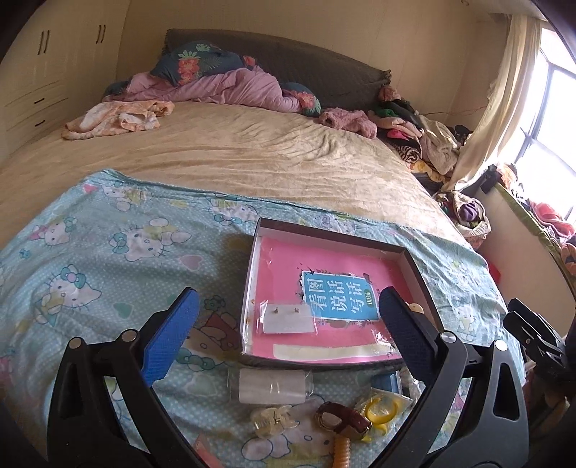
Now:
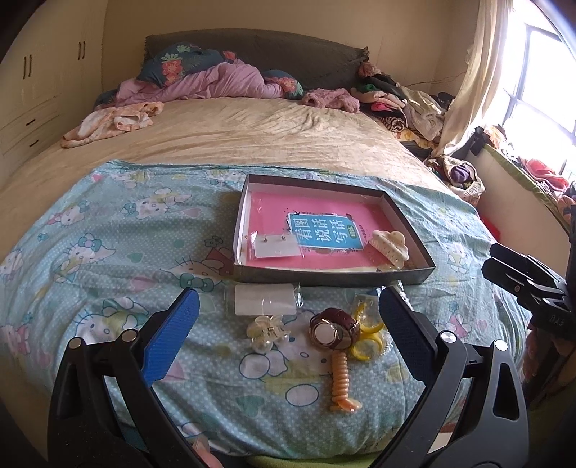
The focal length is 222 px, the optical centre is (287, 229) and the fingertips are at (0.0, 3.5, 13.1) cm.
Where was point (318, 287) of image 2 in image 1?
[329, 371]
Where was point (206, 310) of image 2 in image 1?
[206, 393]
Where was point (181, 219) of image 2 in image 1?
[177, 269]
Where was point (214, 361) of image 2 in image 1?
[214, 442]
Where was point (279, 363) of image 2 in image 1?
[282, 446]
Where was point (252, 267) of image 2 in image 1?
[261, 357]
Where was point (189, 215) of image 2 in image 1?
[187, 266]
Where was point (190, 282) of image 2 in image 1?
[187, 359]
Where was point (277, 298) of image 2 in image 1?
[286, 387]
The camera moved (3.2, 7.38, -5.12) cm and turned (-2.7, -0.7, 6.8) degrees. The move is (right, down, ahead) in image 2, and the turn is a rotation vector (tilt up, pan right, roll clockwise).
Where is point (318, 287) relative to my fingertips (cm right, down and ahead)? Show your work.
Same point in image 1: (329, 371)
Lens distortion: too large to triangulate
Depth by eye ~ 27.3 cm
Right of the camera ~ 3.9 cm
Down from the camera ~ 7.3 cm
From the fingertips = (right, down, depth) - fingertips = (3.9, 7.3, 27.3) - (0.0, 3.5, 13.1) = (3.9, 3.8, 14.2) cm
Between the fingers? no
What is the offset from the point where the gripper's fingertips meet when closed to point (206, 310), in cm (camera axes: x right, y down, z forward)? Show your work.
Same point in image 1: (206, 393)
Lens distortion: too large to triangulate
Depth by eye ~ 22.8 cm
Right of the camera ~ -9.1 cm
Down from the camera ~ 9.2 cm
From the fingertips = (right, down, depth) - fingertips = (-9.1, 9.2, 22.8) - (0.0, 3.5, 13.1) = (-9.1, 5.7, 9.7) cm
Between the fingers? no
